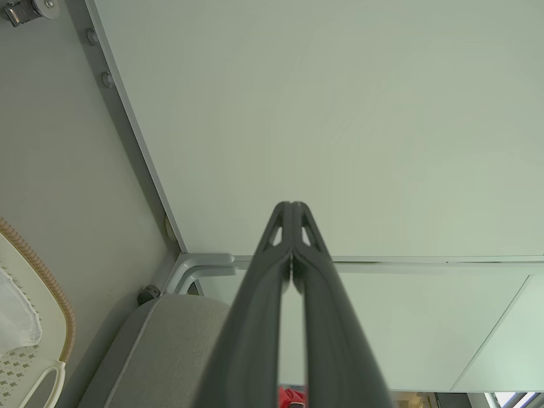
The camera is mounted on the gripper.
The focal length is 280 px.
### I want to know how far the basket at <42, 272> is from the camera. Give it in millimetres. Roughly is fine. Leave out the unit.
378

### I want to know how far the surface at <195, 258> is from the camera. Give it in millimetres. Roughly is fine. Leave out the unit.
943

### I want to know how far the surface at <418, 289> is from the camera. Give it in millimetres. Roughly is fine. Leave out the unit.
914

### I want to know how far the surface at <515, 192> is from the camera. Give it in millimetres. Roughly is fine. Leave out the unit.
674

